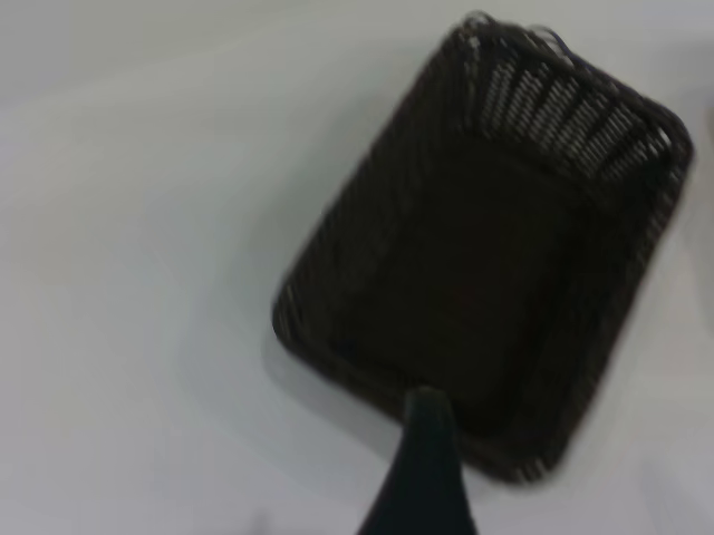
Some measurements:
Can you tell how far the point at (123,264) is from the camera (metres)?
0.536 metres

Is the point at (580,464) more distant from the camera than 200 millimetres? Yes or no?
yes

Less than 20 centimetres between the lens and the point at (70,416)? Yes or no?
no

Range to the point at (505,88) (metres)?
0.540 metres

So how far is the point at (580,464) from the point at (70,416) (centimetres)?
36.9 centimetres

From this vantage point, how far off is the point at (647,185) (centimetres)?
50.6 centimetres

